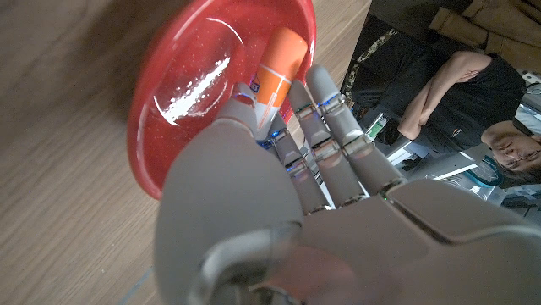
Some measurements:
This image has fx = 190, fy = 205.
Question: distance from camera to the red bowl @ (183, 93)? Answer in centimeters. No need to be exact. Reply in plain English.
Answer: The camera is 15 centimeters from the red bowl @ (183, 93).

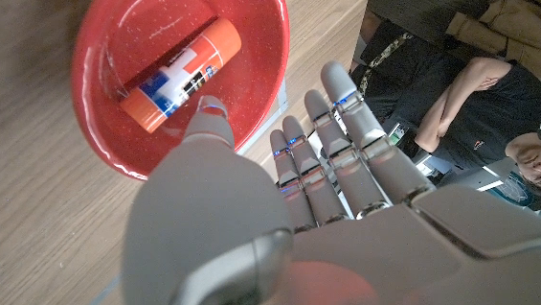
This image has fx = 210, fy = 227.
Question: distance from camera to the red bowl @ (260, 40)? Answer in centimeters. No need to be exact. Reply in plain English.
Answer: The camera is 20 centimeters from the red bowl @ (260, 40).

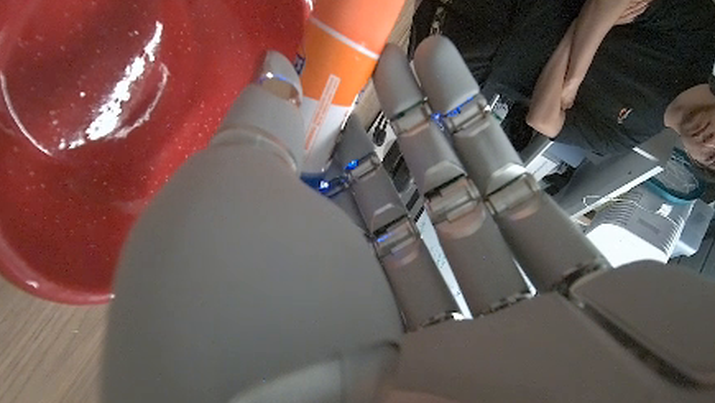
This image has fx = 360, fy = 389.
Question: distance from camera to the point at (120, 209)? Answer in centimeters. No need to be exact. Reply in plain English.
Answer: The camera is 18 centimeters from the point at (120, 209).

